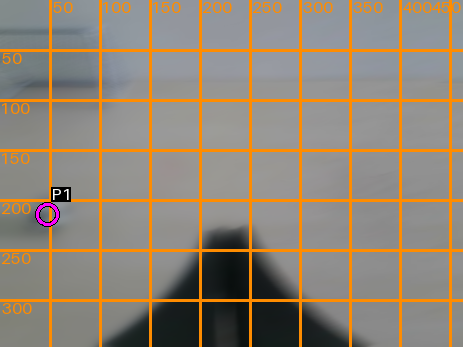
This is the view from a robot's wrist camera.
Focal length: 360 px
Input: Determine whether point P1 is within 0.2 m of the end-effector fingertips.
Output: no
